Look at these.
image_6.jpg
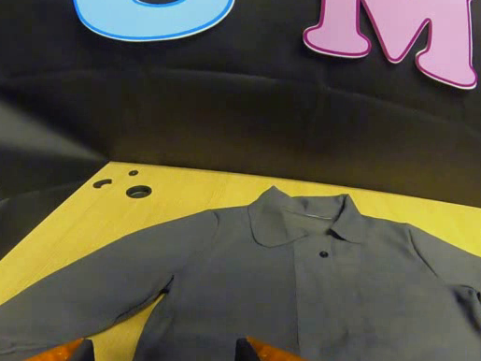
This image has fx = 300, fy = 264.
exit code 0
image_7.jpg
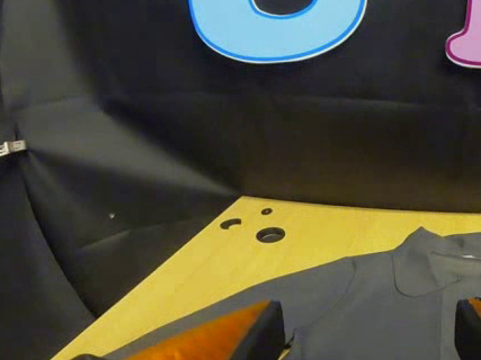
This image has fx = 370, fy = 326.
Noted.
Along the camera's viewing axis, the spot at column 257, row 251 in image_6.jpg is 44.6 cm out.
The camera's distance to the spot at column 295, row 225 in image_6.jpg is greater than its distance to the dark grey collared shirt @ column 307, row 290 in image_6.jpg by 14.2 cm.
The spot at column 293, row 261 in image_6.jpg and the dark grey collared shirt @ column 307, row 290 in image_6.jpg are 6.7 cm apart.
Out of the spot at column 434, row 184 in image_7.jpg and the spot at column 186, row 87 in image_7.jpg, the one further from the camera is the spot at column 186, row 87 in image_7.jpg.
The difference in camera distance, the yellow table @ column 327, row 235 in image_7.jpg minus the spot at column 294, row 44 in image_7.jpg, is 13.9 cm.
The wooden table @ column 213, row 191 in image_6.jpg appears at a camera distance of 63.1 cm.
